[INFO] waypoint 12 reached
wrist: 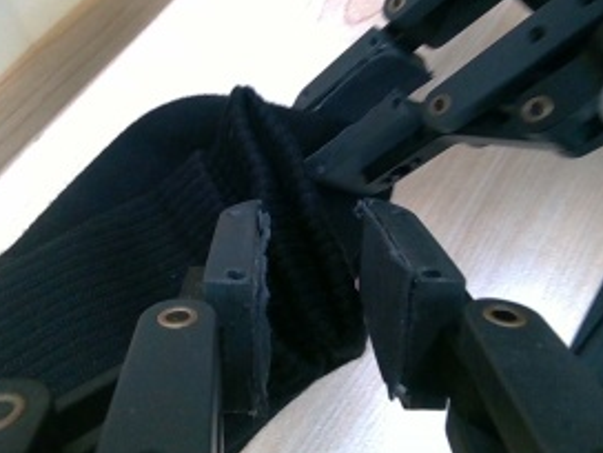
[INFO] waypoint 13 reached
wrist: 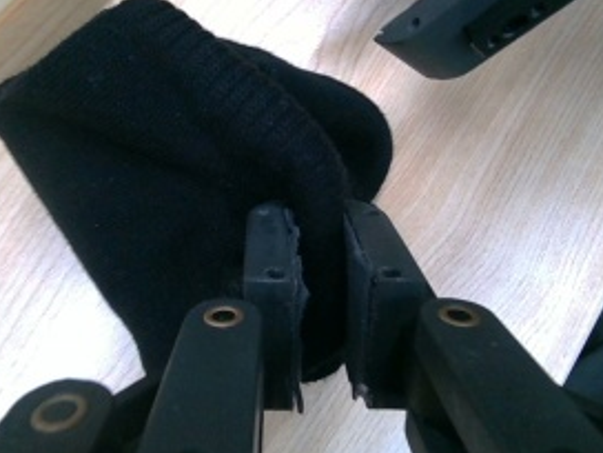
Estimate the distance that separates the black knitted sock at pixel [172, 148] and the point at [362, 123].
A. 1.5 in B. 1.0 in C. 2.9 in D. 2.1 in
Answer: D
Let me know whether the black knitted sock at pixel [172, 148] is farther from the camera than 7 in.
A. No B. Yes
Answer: A
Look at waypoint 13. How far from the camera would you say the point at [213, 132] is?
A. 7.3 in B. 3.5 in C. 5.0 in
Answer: B
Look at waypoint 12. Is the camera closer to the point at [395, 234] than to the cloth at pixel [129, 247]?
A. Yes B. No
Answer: A
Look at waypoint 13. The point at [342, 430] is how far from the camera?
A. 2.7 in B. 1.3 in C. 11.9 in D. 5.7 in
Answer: D
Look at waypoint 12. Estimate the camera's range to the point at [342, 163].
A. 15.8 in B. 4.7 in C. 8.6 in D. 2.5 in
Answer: B
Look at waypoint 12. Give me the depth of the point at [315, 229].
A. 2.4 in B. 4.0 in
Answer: B
